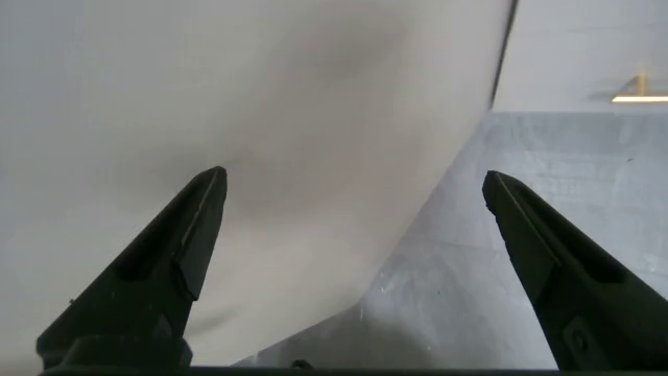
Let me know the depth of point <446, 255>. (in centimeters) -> About 62 centimeters.
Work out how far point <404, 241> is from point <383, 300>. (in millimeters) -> I'd say 120 millimeters.
